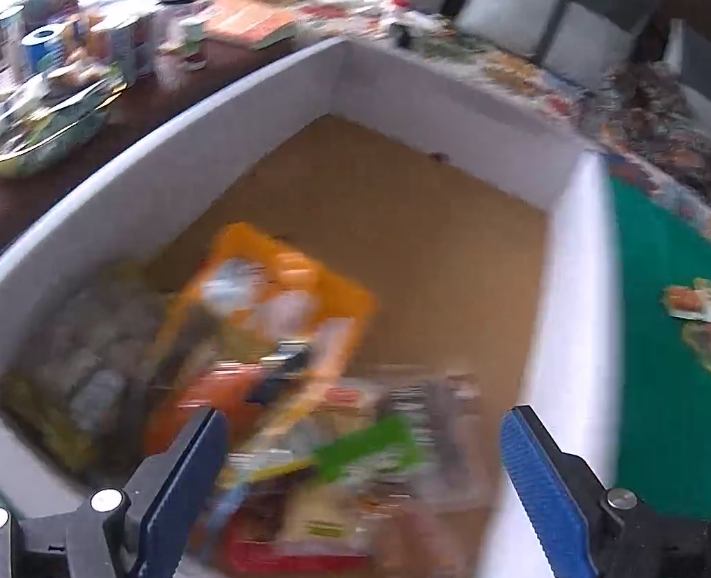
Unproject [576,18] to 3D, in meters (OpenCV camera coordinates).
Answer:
(0.665, -0.826, 0.984)

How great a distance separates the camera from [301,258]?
24.1cm

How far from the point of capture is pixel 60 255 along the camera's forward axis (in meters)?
0.20

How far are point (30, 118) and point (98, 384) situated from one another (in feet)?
1.50

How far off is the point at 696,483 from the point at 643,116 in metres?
1.01

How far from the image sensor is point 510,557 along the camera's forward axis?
189mm

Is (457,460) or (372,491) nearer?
(372,491)

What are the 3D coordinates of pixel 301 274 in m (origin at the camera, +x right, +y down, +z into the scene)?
(-0.030, -0.008, 0.239)

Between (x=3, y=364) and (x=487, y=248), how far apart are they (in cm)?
40.0

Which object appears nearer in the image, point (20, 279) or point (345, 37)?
point (20, 279)

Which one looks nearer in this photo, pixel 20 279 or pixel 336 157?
pixel 20 279

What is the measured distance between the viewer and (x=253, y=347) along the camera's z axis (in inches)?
9.01

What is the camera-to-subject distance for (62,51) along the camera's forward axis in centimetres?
53.8

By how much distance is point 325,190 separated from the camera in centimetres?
39.6

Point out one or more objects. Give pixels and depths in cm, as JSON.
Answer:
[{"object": "patterned dish", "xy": [36, 127], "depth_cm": 41.0}, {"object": "dark table", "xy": [189, 92], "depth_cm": 61.9}, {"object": "white box", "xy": [259, 85], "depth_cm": 33.0}]

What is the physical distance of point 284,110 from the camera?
0.40 meters

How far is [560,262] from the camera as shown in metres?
0.36

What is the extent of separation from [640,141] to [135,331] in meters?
1.17
